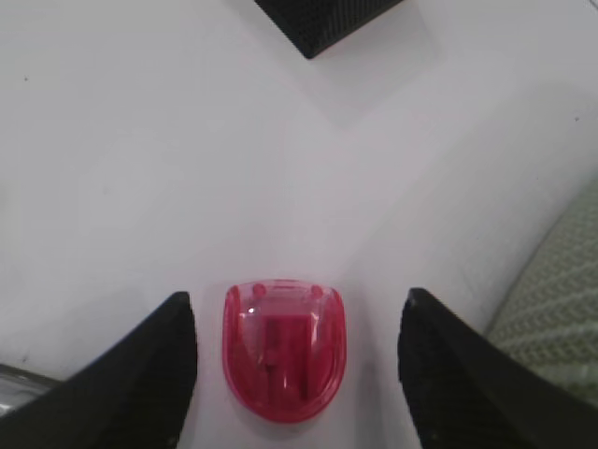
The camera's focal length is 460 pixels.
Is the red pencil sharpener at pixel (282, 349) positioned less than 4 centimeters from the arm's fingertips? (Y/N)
Y
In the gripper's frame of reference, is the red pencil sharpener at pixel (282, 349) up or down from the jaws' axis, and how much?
2.1 centimeters down
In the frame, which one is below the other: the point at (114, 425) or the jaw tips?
the point at (114, 425)
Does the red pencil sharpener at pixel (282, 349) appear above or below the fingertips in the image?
below
